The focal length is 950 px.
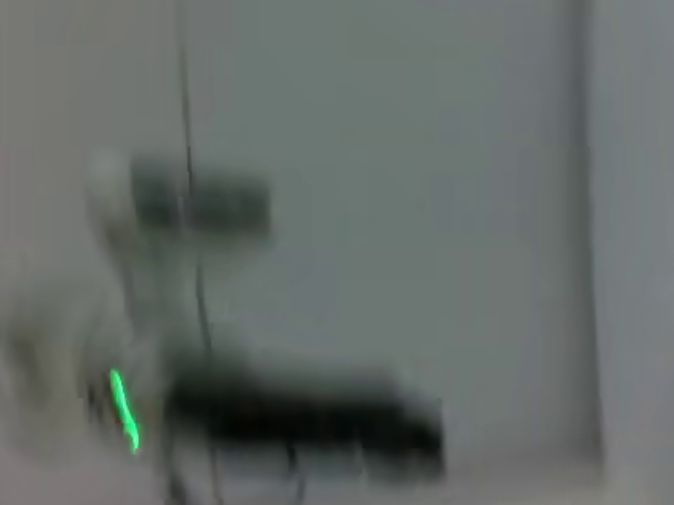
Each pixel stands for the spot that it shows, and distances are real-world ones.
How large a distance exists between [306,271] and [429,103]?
0.574ft

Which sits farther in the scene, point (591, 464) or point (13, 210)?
point (591, 464)

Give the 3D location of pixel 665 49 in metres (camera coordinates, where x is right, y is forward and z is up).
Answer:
(0.242, 0.702, 0.150)

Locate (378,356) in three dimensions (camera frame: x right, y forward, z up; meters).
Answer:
(0.036, 0.819, -0.089)

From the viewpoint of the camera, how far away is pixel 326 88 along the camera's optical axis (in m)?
0.770

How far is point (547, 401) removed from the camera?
0.872m

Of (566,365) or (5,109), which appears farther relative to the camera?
(566,365)

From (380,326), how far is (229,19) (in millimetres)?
284

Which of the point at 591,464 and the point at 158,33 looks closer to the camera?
the point at 158,33

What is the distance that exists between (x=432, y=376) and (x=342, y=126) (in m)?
0.234

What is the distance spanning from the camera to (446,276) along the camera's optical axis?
82.7cm

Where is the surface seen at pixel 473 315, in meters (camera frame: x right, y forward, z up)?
(0.120, 0.839, -0.055)

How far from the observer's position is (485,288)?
33.01 inches

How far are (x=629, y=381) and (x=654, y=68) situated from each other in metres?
0.261

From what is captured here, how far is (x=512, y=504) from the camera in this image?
879 millimetres

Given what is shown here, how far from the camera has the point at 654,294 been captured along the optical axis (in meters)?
0.751

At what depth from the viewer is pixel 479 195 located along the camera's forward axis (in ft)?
2.698

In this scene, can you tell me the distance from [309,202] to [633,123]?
10.45 inches

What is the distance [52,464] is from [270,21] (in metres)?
0.384

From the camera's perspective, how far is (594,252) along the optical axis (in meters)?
0.824

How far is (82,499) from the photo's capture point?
758 mm
